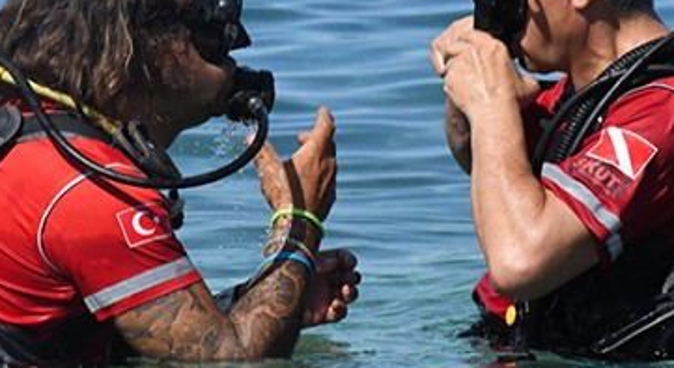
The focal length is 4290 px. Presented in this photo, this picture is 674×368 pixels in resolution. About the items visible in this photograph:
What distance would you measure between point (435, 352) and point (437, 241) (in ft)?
12.1

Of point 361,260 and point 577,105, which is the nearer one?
point 577,105

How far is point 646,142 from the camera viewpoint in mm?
10447

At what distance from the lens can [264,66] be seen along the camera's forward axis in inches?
822

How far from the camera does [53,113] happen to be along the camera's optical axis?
10411 millimetres

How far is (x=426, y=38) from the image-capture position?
72.1 ft

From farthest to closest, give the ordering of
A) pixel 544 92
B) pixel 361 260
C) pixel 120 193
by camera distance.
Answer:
pixel 361 260, pixel 544 92, pixel 120 193

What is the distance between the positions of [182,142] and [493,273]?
8.53 m

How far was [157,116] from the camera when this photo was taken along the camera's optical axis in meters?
10.9

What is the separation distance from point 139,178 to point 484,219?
96 centimetres

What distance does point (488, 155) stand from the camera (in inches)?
417

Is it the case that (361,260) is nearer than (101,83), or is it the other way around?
(101,83)

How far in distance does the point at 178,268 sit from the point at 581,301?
4.69 ft

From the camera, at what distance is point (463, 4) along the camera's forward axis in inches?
919

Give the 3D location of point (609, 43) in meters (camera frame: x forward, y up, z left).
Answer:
(11.20, 0.37, -0.71)

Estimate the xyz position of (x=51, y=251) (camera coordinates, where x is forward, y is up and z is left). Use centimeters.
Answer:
(1013, -16, 67)

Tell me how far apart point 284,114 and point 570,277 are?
8.92 m

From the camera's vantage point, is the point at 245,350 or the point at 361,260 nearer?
the point at 245,350

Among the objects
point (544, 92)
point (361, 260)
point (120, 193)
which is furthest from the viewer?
point (361, 260)

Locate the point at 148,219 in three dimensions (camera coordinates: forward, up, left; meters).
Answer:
(10.18, -0.08, 0.45)

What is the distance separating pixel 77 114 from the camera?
10418 mm

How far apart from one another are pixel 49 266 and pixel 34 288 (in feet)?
0.57

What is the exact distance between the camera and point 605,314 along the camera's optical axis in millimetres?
11240
